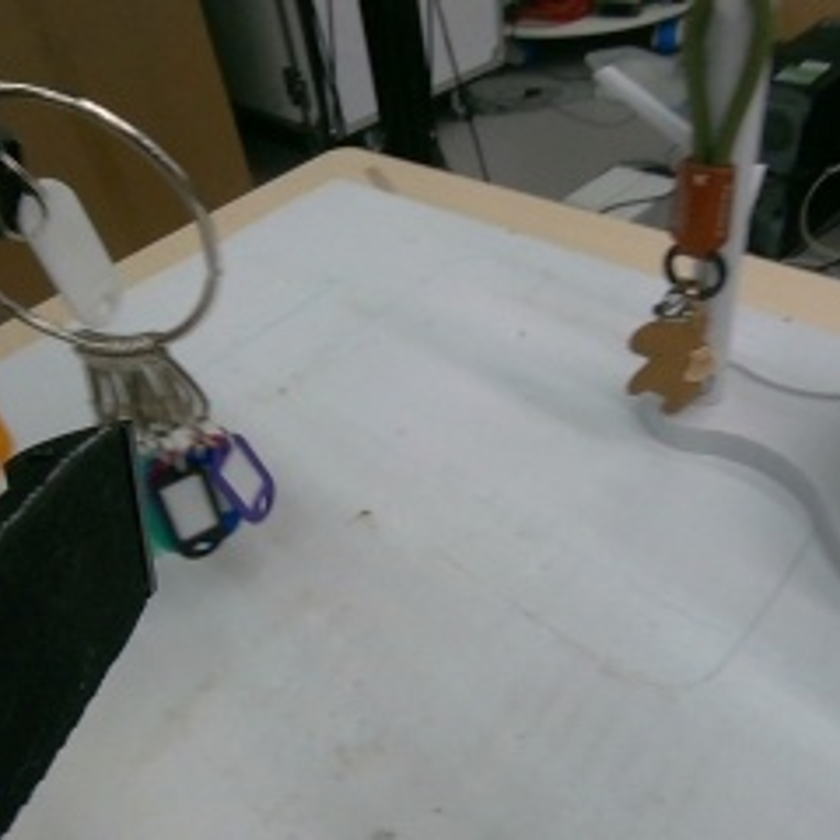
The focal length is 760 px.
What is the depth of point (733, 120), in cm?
26.9
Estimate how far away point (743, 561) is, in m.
0.315
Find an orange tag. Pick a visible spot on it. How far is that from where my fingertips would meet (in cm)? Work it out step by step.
Where the fingertips would meet: pixel (486, 463), depth ≈ 11.2 cm
Orange tag: pixel (708, 183), depth ≈ 28.2 cm
Forward = object depth − fingertip depth = 28.2 − 11.2 = 17.0 cm
Right of the fingertips ≈ 9.6 cm
Down from the fingertips ≈ -9.4 cm
Straight-line distance = √(forward² + right² + down²) = √(17.0² + 9.6² + (-9.4)²) = 21.7 cm
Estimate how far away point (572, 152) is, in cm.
214.2
